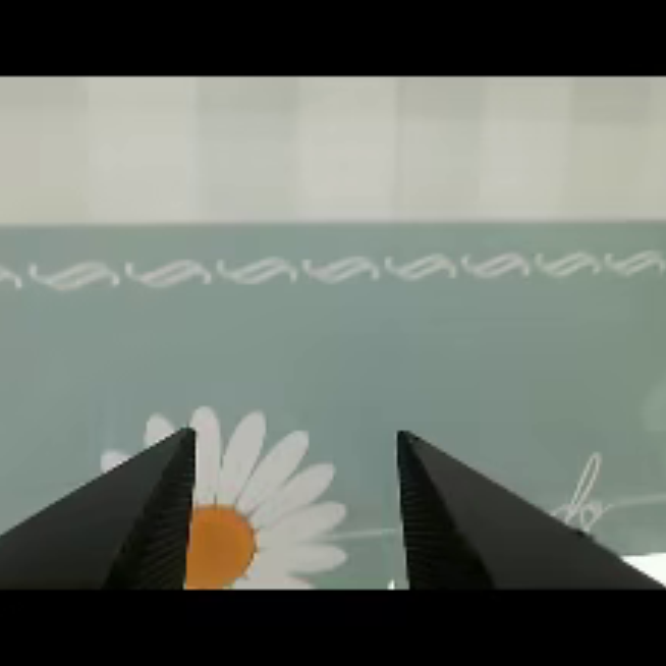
> In this picture, how far from the camera is point (649, 389)?
35.8 centimetres
> camera distance: point (511, 358) less than point (16, 417)? Yes or no?
no
> How far is point (530, 139) from me, looking through this camera?
31.4 centimetres
> If I drew a straight line from point (16, 417) to point (352, 374), how long would it be?
13.5 centimetres
> Estimate the real-world distance between point (511, 358) and point (410, 426).
5.5 centimetres
> Estimate how far from the lens point (352, 374) is.
31.3 centimetres
